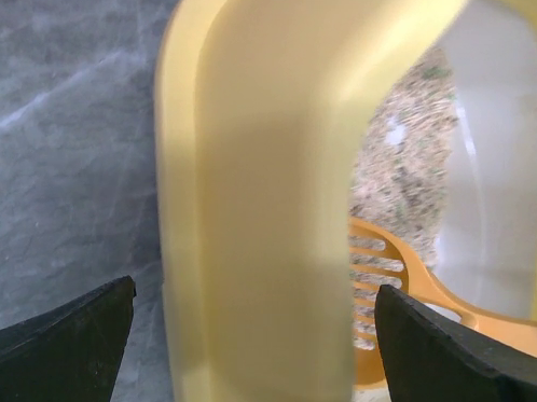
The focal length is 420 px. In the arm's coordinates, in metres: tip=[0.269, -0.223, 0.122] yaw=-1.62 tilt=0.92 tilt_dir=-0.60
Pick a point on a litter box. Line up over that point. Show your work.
Litter box: at (524, 55)
Going straight down, the gripper lands at: (253, 290)
Offset right in the picture ≈ 0.219 m
Offset up in the picture ≈ 0.122 m
Picture right, in the arm's axes = (cos(yaw), sin(yaw)) = (cos(-1.62), sin(-1.62)) = (-0.049, -0.999)
Picture up, in the arm's axes = (-sin(yaw), cos(yaw)) = (0.999, -0.049)
Move = offset right * picture right + offset up * picture up = 0.219 * (-0.049, -0.999) + 0.122 * (0.999, -0.049) = (0.111, -0.225) m
New position = tip + move = (0.269, -0.223) + (0.111, -0.225) = (0.380, -0.448) m
Distance to move = sqrt(0.111^2 + (-0.225)^2) = 0.251 m
Lined up before the move (within 0.02 m)? 0.251 >= 0.02, so no
